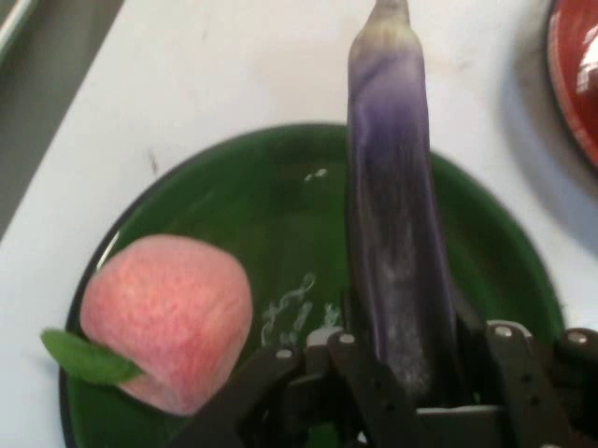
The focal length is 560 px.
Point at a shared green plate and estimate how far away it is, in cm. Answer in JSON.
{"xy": [263, 195], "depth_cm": 30.5}
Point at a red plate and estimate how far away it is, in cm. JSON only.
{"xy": [574, 21], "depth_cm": 33.1}
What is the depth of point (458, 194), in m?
0.284
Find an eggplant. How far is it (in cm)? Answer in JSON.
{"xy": [402, 287], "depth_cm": 16.7}
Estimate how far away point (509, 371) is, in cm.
11.3
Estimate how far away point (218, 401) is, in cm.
11.5
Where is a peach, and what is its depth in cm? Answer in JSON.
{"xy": [166, 303], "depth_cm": 22.4}
